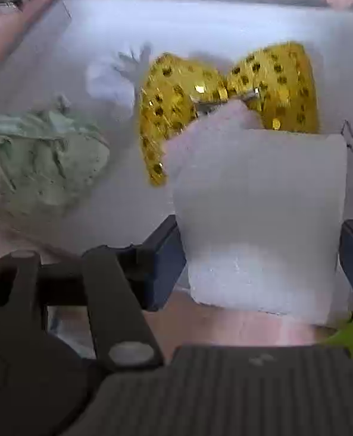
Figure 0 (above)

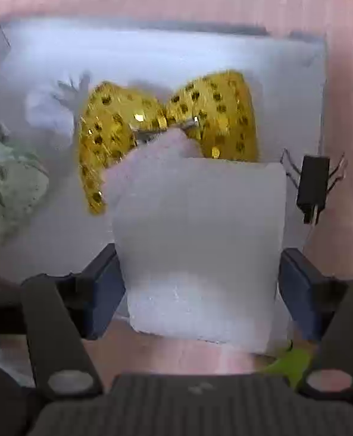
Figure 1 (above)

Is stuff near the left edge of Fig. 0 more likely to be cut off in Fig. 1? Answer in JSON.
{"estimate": "yes"}
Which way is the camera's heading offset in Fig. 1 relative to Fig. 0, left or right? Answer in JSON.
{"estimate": "right"}
